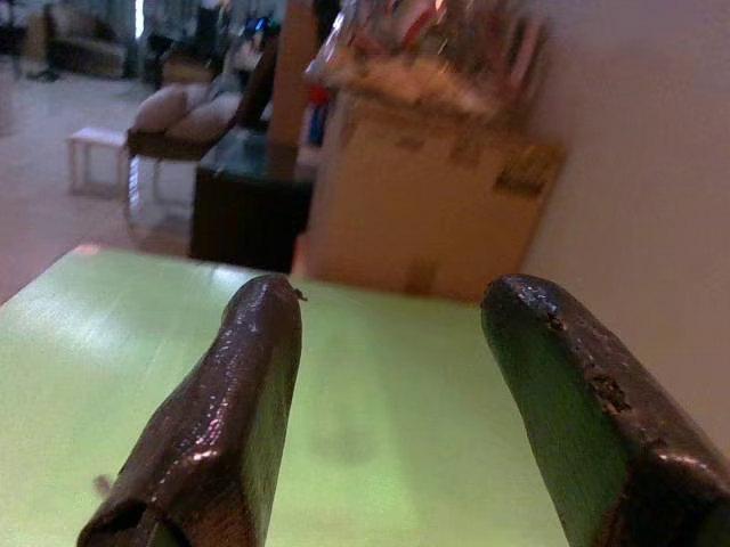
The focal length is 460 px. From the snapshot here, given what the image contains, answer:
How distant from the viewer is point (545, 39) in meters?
0.735

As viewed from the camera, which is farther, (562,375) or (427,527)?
(427,527)

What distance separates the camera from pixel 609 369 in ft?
0.216

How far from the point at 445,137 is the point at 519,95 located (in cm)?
21.6

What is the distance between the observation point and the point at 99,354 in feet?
1.342

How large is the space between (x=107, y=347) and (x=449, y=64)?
558 mm

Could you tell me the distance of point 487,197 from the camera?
0.663 meters

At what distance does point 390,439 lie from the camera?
401mm

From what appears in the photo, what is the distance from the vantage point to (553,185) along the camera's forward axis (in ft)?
2.204

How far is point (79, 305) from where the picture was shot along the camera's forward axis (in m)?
0.467

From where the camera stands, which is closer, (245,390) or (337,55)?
(245,390)

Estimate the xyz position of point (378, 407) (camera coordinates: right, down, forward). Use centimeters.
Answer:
(1.0, 13.0, 43.6)

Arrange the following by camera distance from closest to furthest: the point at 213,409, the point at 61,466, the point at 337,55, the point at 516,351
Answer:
1. the point at 213,409
2. the point at 516,351
3. the point at 61,466
4. the point at 337,55

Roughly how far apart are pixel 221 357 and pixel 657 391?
61mm

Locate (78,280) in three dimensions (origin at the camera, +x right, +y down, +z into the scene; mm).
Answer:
(-321, 13, 510)

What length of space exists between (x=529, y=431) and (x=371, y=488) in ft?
0.971

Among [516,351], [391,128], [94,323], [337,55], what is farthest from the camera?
[337,55]

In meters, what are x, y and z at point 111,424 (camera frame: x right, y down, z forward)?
(-0.190, 0.115, 0.342)

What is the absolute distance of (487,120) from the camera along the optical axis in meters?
0.648

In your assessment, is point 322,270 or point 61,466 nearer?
point 61,466

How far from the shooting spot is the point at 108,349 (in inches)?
16.47

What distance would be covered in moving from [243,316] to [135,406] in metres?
0.343

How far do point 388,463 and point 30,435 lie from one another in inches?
10.23
